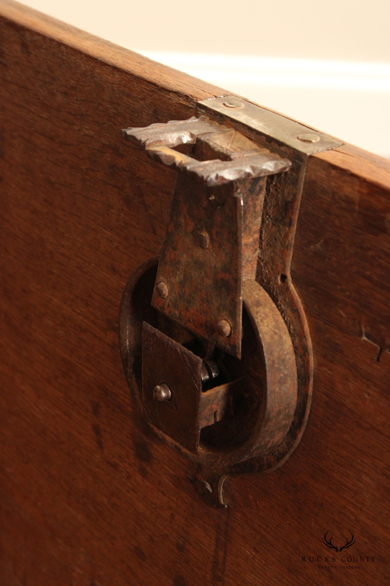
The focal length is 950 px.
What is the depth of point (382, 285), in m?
0.353
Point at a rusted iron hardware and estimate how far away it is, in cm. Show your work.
Location: (222, 293)
Opposite edges: (216, 489), (225, 99)
Size in pixels = √((225 - 216)² + (489 - 99)²) = 390 px
True size ≈ 15.9 cm
Distance = focal length · true size / size in pixels = 950 · 15.9 / 390 = 38.7 cm
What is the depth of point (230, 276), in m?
0.373
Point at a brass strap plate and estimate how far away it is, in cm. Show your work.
Location: (268, 123)
Opposite edges: (199, 101), (338, 146)
Size in pixels = √((338 - 199)² + (146 - 101)²) = 146 px
True size ≈ 5.8 cm
Distance = focal length · true size / size in pixels = 950 · 5.8 / 146 = 37.7 cm
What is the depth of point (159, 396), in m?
0.408
